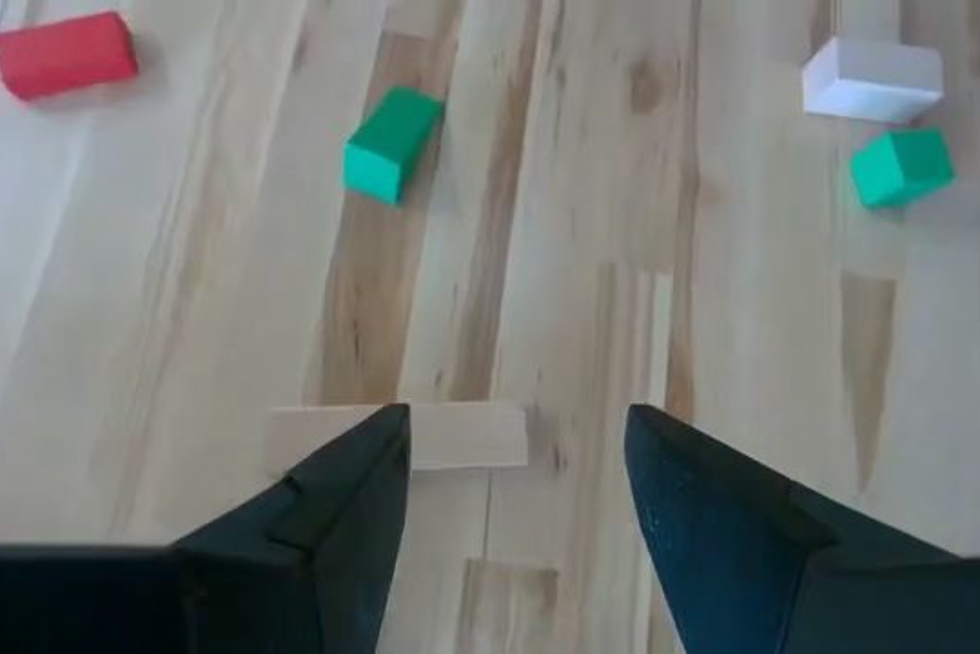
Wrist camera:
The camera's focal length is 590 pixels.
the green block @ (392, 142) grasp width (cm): 3.3
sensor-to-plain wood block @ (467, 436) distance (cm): 27.4
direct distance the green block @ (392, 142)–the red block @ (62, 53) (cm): 17.4
